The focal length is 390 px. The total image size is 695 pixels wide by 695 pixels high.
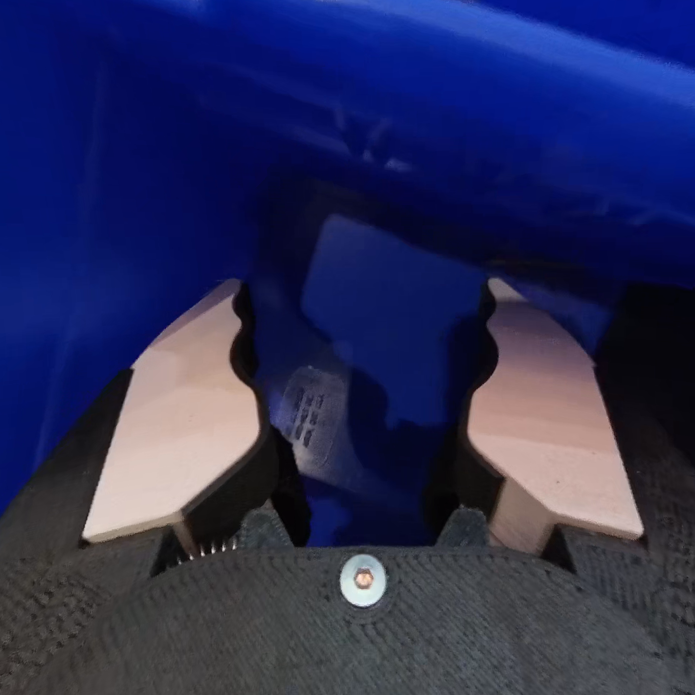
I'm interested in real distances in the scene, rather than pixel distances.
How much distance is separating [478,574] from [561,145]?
56 mm

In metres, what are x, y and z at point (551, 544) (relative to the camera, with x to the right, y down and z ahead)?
(0.032, 0.030, 0.063)

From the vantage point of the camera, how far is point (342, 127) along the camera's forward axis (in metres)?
0.07

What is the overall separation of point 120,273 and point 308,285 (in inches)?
2.82

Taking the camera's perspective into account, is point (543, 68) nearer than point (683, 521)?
Yes

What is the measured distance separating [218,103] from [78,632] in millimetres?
90

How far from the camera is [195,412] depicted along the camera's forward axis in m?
0.08

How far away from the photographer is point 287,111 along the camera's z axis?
0.233 ft

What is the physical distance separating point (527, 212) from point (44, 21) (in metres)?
0.09

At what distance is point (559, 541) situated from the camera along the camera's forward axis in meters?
0.06

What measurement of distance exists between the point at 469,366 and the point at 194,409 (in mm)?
103

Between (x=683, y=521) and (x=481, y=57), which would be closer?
(x=481, y=57)

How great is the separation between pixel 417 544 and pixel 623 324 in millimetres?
119

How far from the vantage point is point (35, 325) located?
0.07 m

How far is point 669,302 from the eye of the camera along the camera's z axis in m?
0.11

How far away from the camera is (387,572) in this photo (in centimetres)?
5.3

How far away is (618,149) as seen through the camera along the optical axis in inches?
1.75

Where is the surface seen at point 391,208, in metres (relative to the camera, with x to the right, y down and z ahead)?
(0.016, -0.051, 0.137)

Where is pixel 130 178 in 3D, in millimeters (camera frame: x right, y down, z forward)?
(-44, -35, 79)

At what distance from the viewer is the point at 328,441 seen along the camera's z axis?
16.8 centimetres
